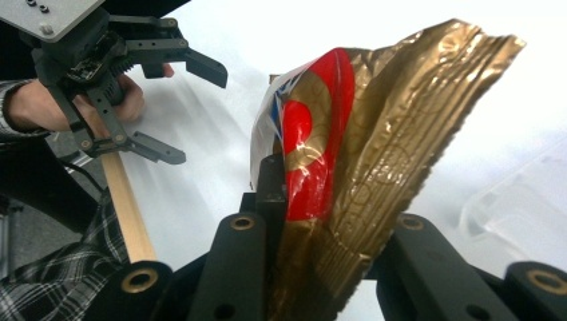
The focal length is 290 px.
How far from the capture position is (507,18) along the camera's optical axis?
0.915ft

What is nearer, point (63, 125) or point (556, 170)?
point (556, 170)

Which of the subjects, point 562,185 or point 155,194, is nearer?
point 562,185

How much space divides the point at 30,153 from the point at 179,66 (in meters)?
0.249

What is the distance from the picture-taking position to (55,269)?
36.9 centimetres

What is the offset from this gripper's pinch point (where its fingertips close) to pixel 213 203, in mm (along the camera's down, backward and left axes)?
(30, -149, 71)

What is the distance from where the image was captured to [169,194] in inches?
10.94

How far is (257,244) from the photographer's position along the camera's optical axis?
0.218 ft

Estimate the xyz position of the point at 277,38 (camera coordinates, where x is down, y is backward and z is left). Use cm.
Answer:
(-14.7, -34.6, 0.6)

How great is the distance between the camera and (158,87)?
353mm

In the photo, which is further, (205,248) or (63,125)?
(63,125)

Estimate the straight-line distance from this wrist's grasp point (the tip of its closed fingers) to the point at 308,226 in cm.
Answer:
4.1

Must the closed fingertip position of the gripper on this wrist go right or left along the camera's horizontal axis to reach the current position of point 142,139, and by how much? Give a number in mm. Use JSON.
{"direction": "left", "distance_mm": 114}

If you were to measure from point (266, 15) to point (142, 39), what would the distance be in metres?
0.178

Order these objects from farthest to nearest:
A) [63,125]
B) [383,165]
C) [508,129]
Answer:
[63,125], [508,129], [383,165]

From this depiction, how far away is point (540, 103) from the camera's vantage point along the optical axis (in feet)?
0.759

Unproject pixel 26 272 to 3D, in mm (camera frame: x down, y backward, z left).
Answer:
(148, -384, 341)

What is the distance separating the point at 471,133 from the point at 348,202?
0.221 metres

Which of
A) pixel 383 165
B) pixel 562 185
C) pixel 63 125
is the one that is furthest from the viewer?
pixel 63 125

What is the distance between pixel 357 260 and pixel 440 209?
179 mm

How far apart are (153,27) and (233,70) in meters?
0.106

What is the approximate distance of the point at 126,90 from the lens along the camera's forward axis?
273 millimetres

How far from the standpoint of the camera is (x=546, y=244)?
18.7cm

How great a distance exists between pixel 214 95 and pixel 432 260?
30.1 centimetres

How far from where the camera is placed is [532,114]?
0.229 metres

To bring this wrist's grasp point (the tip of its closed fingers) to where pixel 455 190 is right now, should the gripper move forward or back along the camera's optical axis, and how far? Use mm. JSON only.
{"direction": "forward", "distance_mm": 103}

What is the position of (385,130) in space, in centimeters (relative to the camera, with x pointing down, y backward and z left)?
(-0.6, -6.0, -2.1)
